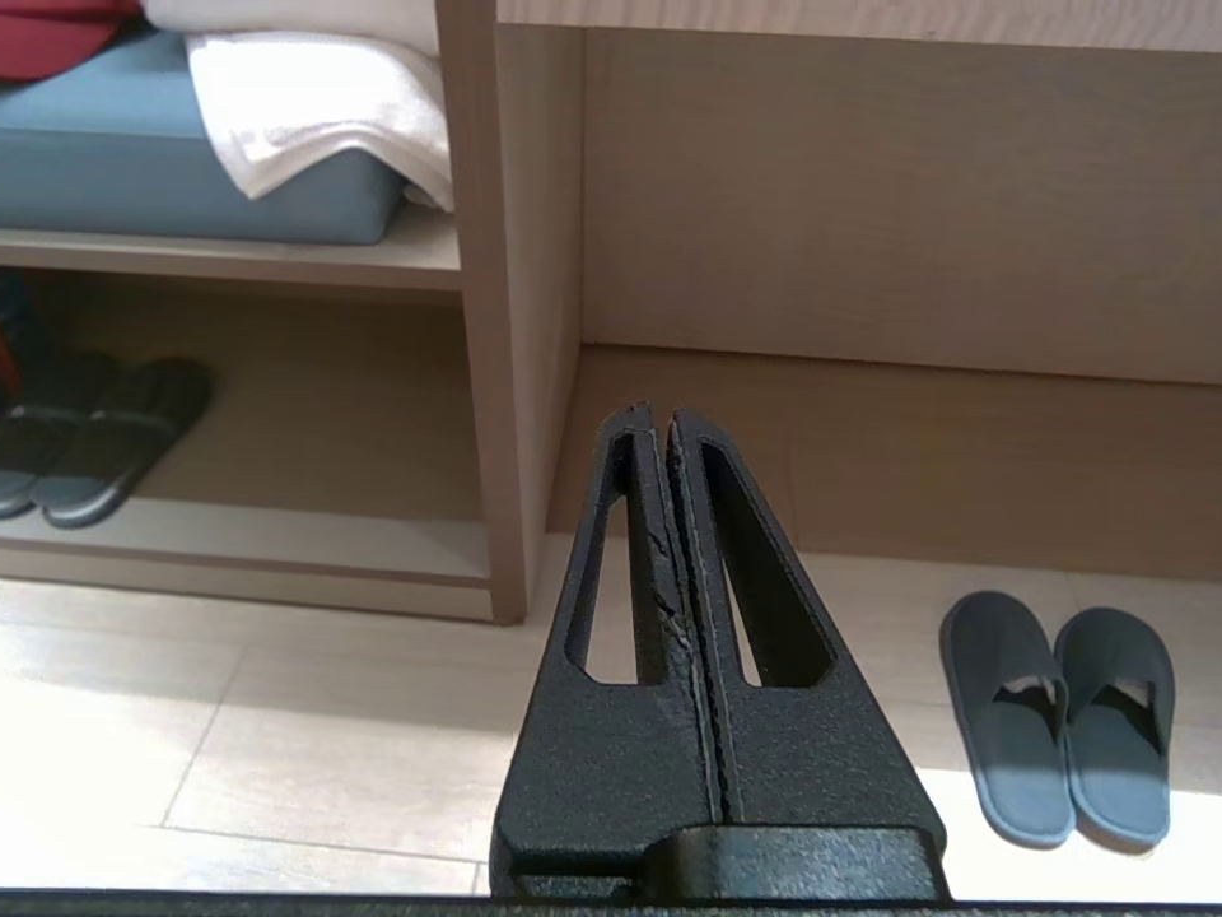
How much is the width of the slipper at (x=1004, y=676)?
Around 105 millimetres

